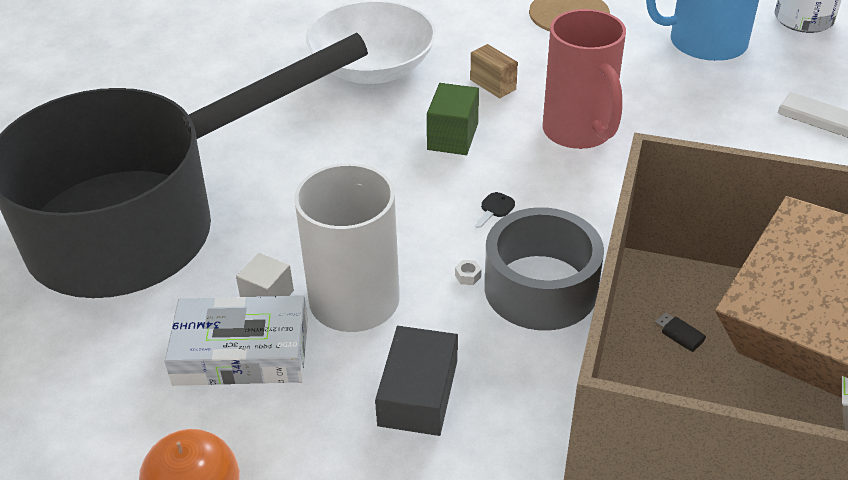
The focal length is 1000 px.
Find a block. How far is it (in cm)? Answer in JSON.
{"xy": [265, 278], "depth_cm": 80.0}
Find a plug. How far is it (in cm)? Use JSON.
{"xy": [680, 332], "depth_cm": 77.7}
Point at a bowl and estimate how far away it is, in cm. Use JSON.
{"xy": [381, 35], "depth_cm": 109.9}
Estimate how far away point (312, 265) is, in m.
0.762
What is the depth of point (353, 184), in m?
0.787
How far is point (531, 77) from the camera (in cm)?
105.4
